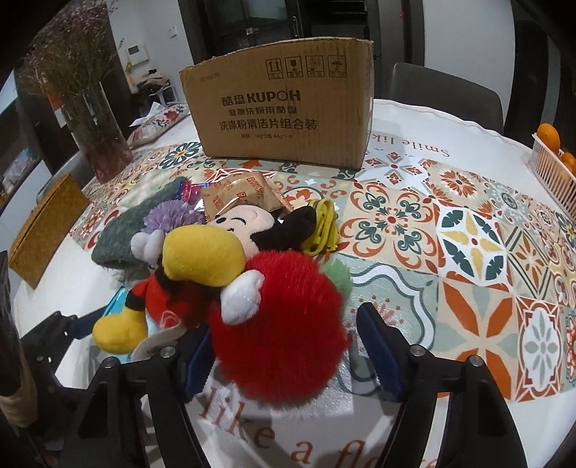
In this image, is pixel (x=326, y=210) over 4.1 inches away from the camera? Yes
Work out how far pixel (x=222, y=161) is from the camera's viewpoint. 12.0 inches
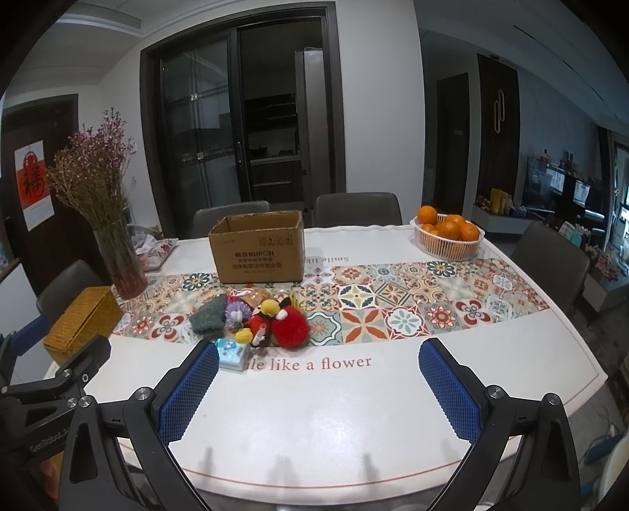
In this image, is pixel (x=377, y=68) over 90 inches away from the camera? No
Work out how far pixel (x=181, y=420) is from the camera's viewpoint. 2.7 inches
